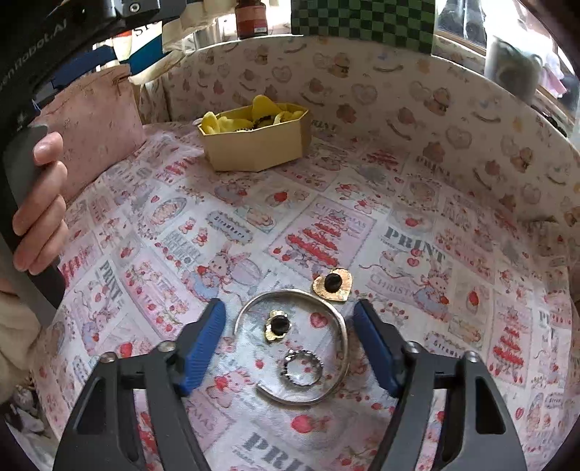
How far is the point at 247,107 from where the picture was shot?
0.836 feet

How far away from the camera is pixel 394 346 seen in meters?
0.072

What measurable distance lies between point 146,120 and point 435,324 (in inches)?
32.06

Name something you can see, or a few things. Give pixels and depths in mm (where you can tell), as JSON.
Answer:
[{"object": "gold earring", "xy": [277, 325], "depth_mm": 117}, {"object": "silver open bangle", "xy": [337, 315]}, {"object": "small ring", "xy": [301, 366]}]

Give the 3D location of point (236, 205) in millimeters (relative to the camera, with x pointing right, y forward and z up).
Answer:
(-44, 176, 32)

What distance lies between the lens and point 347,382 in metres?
0.096

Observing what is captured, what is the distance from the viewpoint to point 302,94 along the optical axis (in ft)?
0.921

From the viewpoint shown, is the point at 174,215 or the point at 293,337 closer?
the point at 293,337

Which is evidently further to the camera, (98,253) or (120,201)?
(120,201)

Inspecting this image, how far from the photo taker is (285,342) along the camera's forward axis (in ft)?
0.368

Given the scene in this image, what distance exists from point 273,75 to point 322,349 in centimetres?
36.9

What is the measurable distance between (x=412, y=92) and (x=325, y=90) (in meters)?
0.123

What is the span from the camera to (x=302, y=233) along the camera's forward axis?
6.30 inches

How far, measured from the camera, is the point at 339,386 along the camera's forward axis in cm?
9.5

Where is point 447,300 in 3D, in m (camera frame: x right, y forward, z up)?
(0.106, 0.120, -0.038)

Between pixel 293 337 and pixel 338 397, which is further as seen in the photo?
pixel 293 337

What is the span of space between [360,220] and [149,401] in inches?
6.71

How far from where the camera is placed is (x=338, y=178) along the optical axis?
0.204 meters
